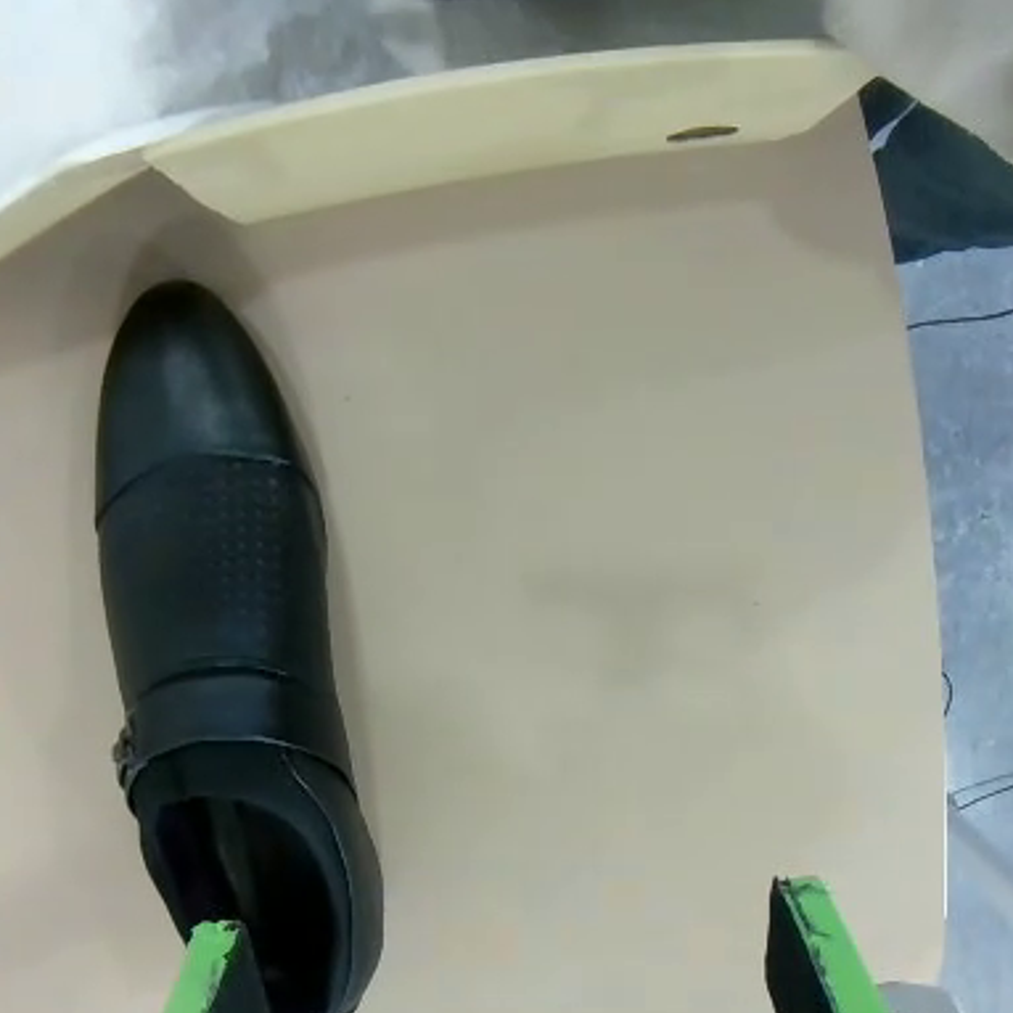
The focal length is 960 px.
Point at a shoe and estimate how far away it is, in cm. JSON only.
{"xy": [231, 667], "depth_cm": 28.9}
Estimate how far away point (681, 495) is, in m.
0.36
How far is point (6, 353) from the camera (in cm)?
34.1
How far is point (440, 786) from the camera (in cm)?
38.8
